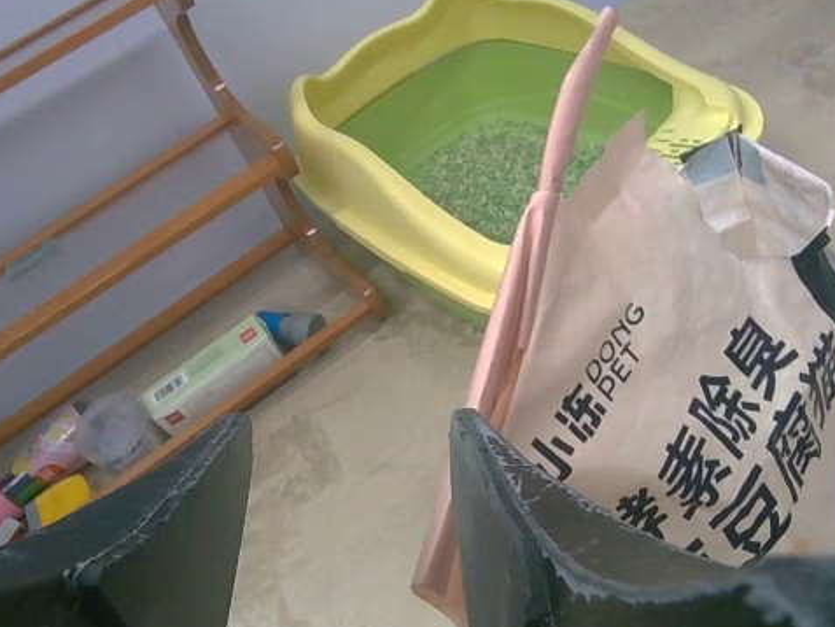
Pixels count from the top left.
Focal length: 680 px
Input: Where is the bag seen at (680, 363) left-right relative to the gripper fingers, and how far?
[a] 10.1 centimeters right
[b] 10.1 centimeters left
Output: [a]
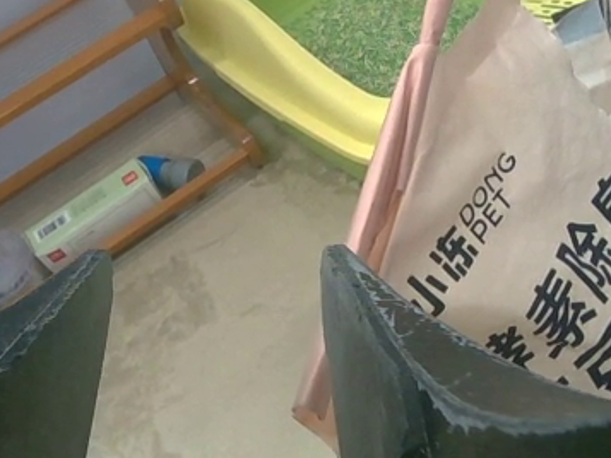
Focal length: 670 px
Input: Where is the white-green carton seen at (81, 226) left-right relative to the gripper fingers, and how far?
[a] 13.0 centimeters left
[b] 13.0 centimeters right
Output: [a]
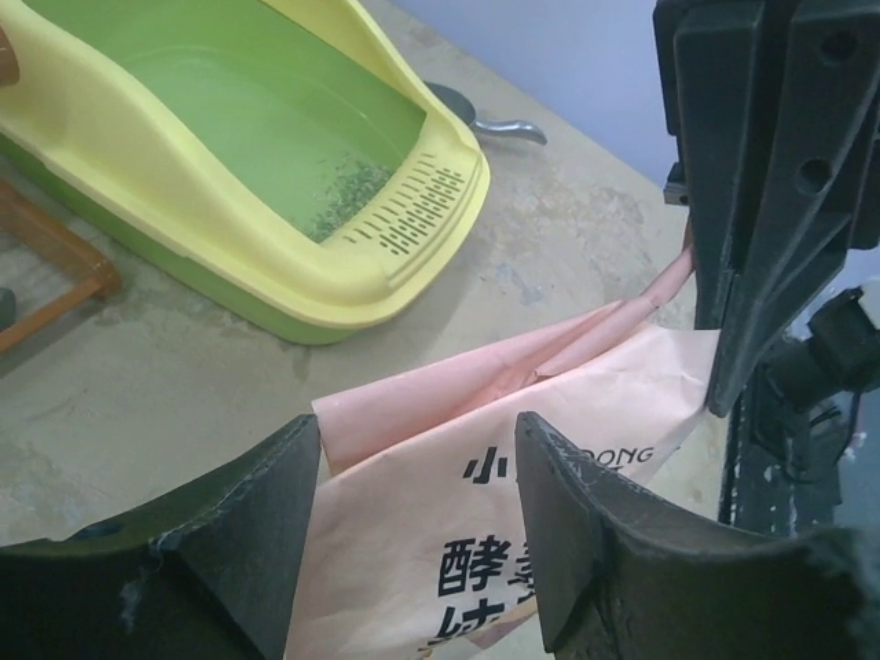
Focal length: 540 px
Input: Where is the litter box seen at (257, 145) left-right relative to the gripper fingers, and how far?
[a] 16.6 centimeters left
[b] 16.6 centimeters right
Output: [a]
